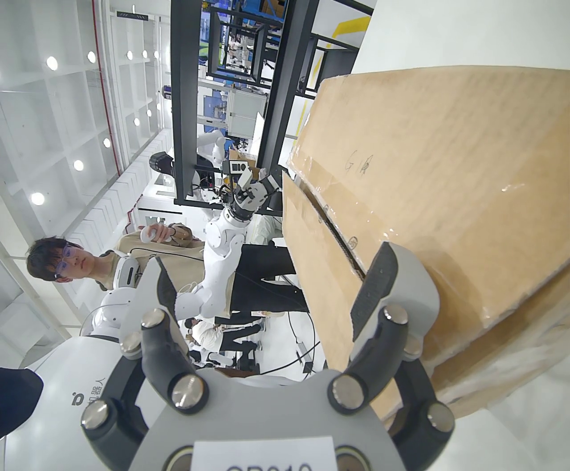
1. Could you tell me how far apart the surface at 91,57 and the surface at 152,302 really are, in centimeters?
Roughly 605.9 cm.
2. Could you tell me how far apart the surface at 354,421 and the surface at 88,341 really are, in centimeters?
Roughly 56.4 cm.
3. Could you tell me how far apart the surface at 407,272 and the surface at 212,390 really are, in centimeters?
Roughly 7.5 cm.
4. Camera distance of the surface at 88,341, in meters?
Roughly 0.415 m.
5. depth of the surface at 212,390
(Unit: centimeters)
Roughly 5.7 cm.
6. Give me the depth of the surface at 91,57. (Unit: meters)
Roughly 3.659 m.
